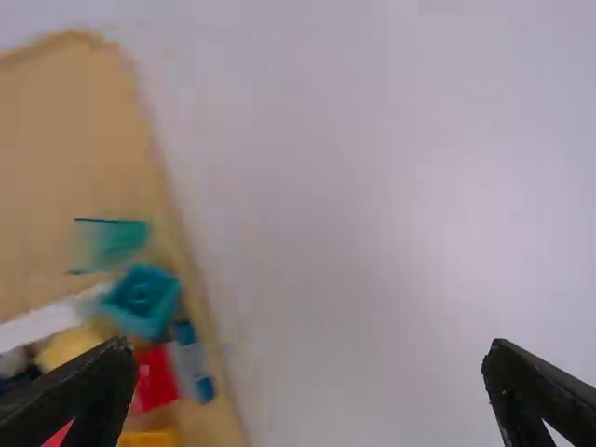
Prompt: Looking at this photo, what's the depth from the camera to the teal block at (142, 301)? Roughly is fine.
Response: roughly 21 centimetres

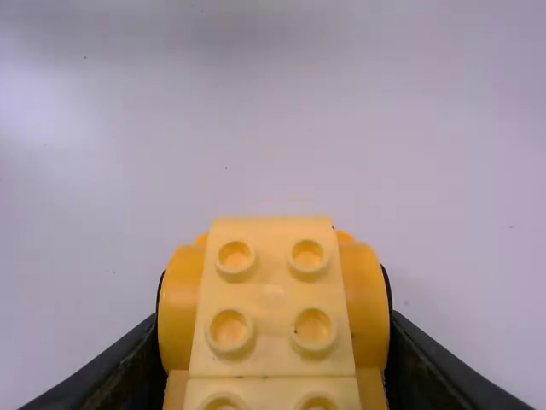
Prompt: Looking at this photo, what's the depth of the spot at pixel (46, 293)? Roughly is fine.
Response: roughly 12 centimetres

